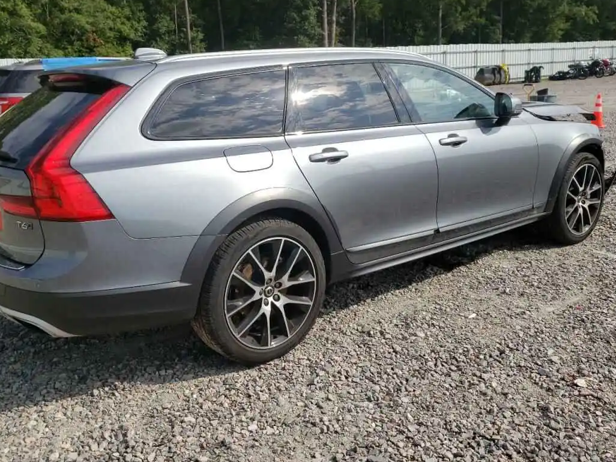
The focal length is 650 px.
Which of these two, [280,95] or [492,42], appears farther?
[492,42]

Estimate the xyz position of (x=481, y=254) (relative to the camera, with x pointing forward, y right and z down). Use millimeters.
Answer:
(5342, 1422, 194)

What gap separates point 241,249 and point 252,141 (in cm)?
60

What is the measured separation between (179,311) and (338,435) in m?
0.99

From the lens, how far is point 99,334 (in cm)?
317

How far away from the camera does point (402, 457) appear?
2766 millimetres

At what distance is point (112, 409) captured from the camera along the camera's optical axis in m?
3.22

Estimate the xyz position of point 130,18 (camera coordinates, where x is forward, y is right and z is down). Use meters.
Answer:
(50.28, -13.76, -16.46)

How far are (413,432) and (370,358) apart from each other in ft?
2.43

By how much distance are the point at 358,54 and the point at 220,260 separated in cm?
175

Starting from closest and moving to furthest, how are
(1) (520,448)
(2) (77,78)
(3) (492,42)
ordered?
(1) (520,448) → (2) (77,78) → (3) (492,42)

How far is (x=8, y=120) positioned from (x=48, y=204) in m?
0.93

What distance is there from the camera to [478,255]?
209 inches

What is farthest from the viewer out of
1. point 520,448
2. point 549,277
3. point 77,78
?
point 549,277

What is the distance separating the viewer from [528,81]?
36300 mm

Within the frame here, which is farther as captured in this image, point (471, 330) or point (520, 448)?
point (471, 330)

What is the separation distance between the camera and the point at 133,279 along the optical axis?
10.2 ft

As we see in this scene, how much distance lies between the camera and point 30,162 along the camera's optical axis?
3.04m

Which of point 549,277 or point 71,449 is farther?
point 549,277

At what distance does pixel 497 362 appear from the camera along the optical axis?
3.53 metres

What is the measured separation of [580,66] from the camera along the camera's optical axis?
123ft

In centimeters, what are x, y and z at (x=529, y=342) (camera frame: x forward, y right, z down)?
(373, 127, 64)

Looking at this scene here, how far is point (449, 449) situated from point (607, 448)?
0.66 meters
